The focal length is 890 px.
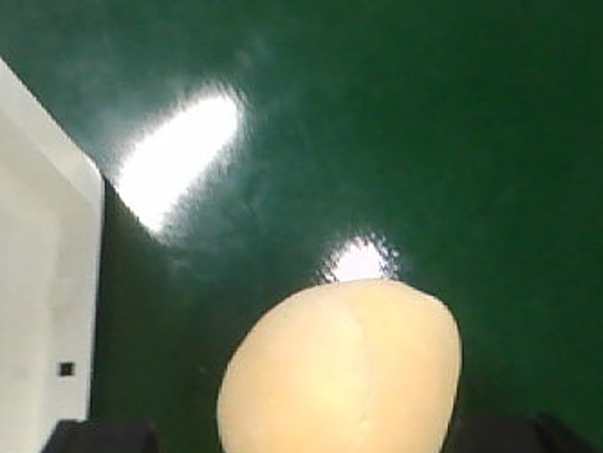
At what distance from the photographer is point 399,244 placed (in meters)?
0.369

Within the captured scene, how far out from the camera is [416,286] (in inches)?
14.25

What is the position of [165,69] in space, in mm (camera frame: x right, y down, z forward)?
(-64, -73, 418)

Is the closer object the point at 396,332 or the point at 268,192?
the point at 396,332

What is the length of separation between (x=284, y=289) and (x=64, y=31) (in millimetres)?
172

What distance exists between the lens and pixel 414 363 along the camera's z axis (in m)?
0.279

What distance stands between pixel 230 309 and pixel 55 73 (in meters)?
0.152

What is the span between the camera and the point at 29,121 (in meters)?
0.374

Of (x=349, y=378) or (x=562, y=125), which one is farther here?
(x=562, y=125)

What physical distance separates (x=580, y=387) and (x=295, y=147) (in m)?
0.156

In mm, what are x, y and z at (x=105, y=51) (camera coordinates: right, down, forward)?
(-93, -83, 426)

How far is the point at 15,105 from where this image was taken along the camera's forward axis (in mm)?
362

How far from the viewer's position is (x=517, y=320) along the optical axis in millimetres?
346

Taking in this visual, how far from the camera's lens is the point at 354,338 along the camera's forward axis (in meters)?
0.275

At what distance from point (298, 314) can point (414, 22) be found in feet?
0.537

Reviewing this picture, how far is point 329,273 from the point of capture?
38.1cm

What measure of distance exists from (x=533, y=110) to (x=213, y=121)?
140 millimetres

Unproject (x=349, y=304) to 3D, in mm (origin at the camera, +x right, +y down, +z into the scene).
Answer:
(17, 27, 310)

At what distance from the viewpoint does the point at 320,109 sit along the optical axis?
40.1 centimetres

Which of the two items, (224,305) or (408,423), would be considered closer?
(408,423)

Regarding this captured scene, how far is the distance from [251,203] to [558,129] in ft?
0.439
